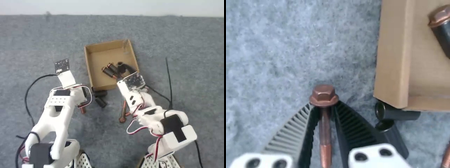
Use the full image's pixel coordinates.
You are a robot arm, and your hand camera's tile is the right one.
**How much is the distance from the cardboard box located at [393, 56] to pixel [390, 12]?**
The distance is about 32 millimetres.

**How much is the distance from pixel [288, 18] to the copper bolt located at [324, 96]?**
The distance is about 63 millimetres.

**How much is the distance from pixel [434, 149] to pixel [320, 85]?**
The distance is about 123 millimetres.

**How much is the distance from pixel [342, 67] to pixel [398, 61]?**
The distance is about 44 millimetres.

**Work out how far the cardboard box located at [393, 56] is from the camera's viewpoint.**
Looks like 103 millimetres.

**Please tell me the depth of pixel [410, 26] as seen from the camera.**
96 millimetres, roughly.

**If I'm looking through this camera, how far away is the copper bolt located at [324, 96]?**
About 110 millimetres.

**How much deeper does pixel [434, 149] sit in the image than pixel [320, 85]?**
Just about 31 millimetres.

